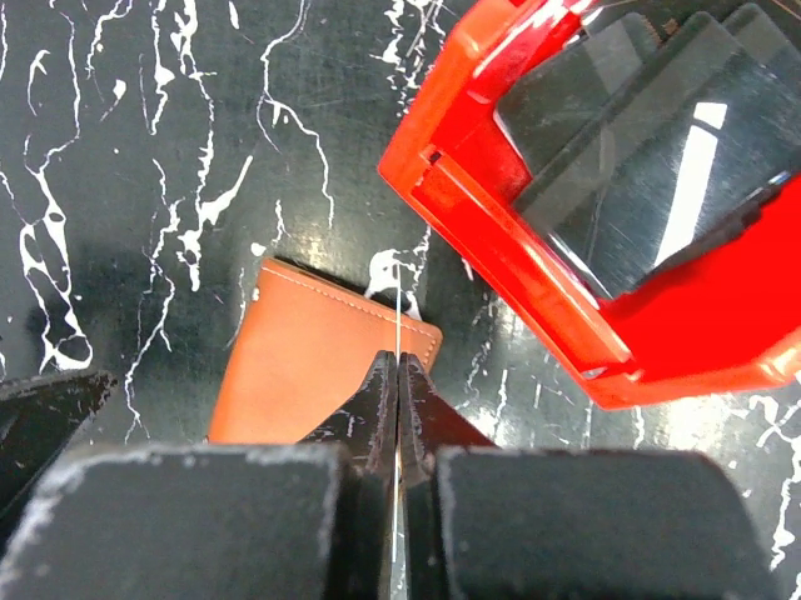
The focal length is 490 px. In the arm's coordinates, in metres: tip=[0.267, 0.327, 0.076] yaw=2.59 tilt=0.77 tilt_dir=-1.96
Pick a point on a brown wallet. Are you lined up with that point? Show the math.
Brown wallet: pixel (309, 338)
Where the gripper would land if it went straight down: (421, 339)
Error right in the image ≈ -0.047 m
Error up in the image ≈ -0.001 m
Image right, in the arm's axes = (cos(yaw), sin(yaw)) = (cos(2.59), sin(2.59)) = (-0.852, 0.524)
Image up, in the arm's axes = (-sin(yaw), cos(yaw)) = (-0.524, -0.852)
Move = error right * image right + error up * image up = -0.047 * (-0.852, 0.524) + (-0.001) * (-0.524, -0.852) = (0.041, -0.024) m
Target = tip + move = (0.267, 0.327) + (0.041, -0.024) = (0.308, 0.303) m
Distance to move = sqrt(0.041^2 + (-0.024)^2) = 0.048 m
Lined up (within 0.02 m)? 0.048 >= 0.02, so no
